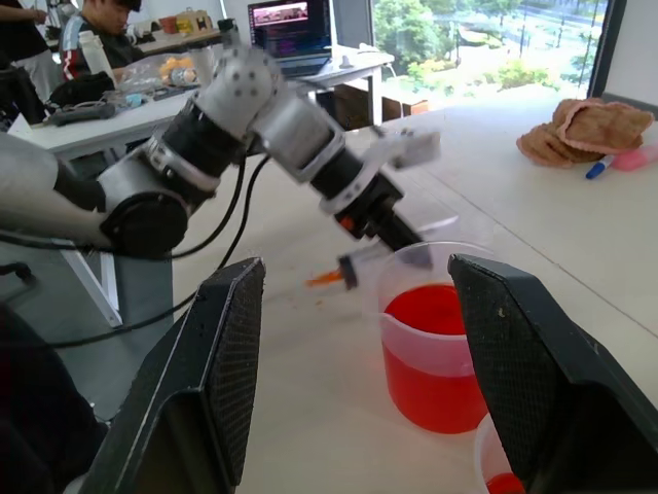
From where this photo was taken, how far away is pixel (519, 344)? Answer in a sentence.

Pixel (519, 344) sits about 0.069m away.

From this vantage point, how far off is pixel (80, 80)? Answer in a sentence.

The camera is 1.159m from pixel (80, 80).

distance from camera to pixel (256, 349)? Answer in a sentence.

It's about 0.088m away.

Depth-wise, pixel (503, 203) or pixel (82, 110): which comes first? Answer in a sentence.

It's pixel (503, 203).

